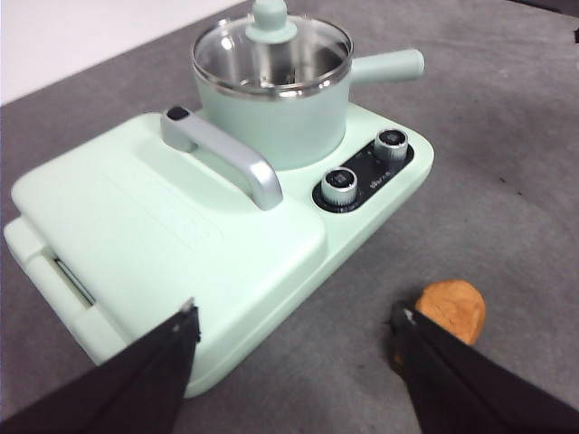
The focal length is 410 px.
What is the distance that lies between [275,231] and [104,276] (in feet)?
0.423

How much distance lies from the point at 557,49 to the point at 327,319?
0.641 meters

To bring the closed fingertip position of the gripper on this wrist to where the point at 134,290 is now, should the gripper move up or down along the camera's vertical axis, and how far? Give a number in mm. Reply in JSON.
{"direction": "down", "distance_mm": 22}

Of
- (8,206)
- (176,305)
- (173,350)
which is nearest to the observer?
(173,350)

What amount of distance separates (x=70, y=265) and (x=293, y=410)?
7.99 inches

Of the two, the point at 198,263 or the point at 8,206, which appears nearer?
the point at 198,263

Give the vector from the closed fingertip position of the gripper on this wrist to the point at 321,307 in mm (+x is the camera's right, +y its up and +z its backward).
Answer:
(22, -53, -252)

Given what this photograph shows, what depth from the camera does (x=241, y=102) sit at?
0.363 meters

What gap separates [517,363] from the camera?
1.101 feet

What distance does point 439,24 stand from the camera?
2.491 feet

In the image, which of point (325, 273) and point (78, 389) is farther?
point (325, 273)

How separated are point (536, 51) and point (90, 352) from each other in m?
0.769

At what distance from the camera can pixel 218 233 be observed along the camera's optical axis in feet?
1.059

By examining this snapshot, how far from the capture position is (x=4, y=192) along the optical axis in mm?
489

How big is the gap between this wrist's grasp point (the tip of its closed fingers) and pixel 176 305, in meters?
0.182

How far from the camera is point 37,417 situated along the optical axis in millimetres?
70

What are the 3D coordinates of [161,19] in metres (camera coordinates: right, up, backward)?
(-0.244, 0.358, -0.747)

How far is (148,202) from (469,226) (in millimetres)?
321

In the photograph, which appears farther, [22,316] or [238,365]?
[22,316]

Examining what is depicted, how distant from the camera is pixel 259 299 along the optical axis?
29.0 centimetres

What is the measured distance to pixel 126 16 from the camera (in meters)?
0.697

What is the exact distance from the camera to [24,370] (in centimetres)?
34.0

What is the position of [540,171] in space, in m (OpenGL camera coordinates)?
(0.289, 0.054, -0.490)

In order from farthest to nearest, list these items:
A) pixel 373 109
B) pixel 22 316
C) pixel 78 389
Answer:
pixel 373 109 > pixel 22 316 > pixel 78 389

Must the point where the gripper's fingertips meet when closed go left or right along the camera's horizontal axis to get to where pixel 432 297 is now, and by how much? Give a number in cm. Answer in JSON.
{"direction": "right", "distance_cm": 11.3}

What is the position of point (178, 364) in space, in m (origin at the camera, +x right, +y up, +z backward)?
(-0.030, -0.038, -0.105)

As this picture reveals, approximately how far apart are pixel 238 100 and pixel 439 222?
0.243 metres
